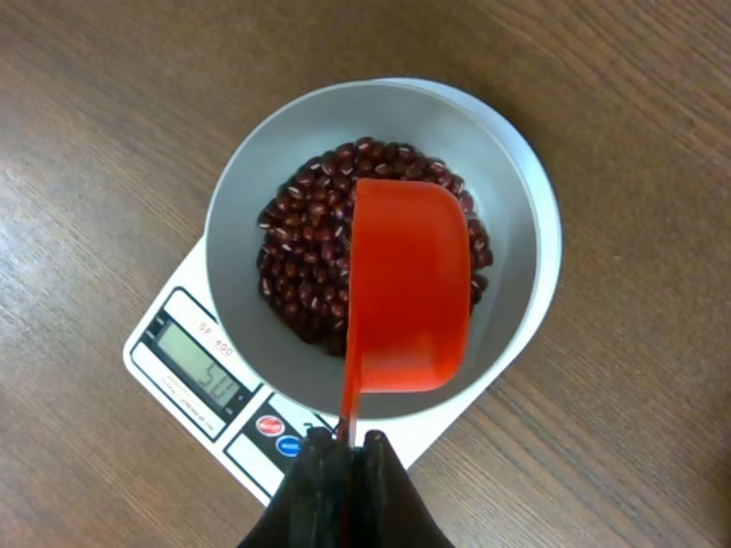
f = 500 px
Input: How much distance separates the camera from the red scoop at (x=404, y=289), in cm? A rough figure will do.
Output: 12 cm.
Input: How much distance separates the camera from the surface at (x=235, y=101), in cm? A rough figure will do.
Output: 27 cm.
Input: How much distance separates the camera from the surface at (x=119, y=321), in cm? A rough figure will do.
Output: 28 cm.
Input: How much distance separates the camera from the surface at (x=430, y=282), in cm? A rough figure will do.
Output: 12 cm.
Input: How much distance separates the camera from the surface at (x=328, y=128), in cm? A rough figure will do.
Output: 19 cm.
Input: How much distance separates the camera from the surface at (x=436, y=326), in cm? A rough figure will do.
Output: 12 cm.
